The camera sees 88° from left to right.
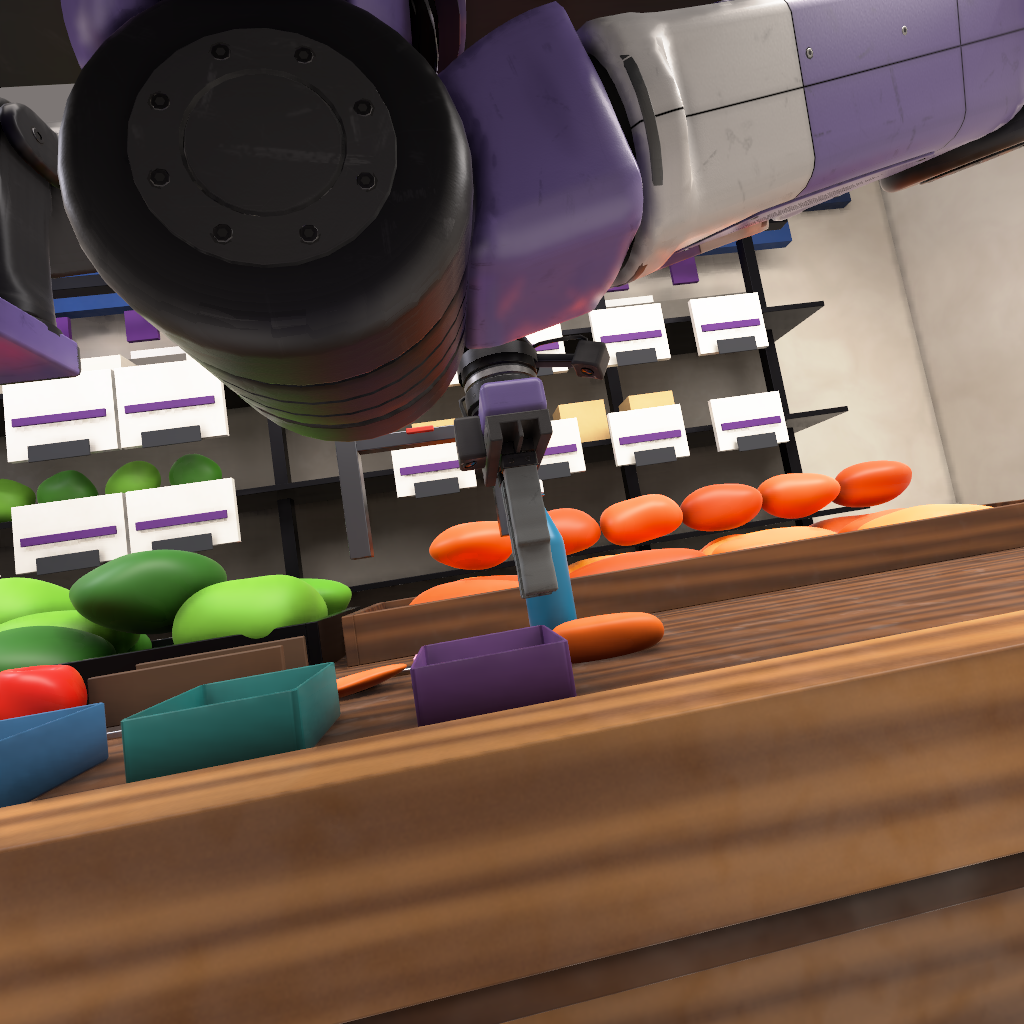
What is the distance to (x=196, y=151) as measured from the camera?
146 mm

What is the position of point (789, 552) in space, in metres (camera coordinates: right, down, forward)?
(0.455, 0.066, 0.870)

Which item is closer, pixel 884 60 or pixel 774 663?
pixel 884 60

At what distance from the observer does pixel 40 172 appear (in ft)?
1.07

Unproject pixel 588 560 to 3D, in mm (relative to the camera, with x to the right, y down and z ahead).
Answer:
(153, 97, 1061)

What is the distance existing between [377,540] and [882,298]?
300.4 cm

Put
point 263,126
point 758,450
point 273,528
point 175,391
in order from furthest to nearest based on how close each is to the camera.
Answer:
1. point 758,450
2. point 273,528
3. point 175,391
4. point 263,126

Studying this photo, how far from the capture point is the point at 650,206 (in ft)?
0.64

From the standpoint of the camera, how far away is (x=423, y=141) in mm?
156

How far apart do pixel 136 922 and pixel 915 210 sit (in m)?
3.90

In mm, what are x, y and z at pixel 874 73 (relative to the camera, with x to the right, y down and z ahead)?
(154, -186, 225)

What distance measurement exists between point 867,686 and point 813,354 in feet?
10.19

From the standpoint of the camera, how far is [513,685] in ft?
1.29

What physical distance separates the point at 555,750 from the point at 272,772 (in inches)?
5.62

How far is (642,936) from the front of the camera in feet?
0.80

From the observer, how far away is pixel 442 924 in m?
0.24

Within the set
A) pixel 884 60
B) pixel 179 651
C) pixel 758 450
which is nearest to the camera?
pixel 884 60

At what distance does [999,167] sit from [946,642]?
3294 millimetres

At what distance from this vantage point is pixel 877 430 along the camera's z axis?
9.313 ft

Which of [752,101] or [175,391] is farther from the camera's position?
[175,391]

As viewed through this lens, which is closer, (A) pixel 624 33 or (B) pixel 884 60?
(A) pixel 624 33

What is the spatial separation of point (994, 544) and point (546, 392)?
174.8 centimetres

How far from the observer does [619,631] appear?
1.795ft
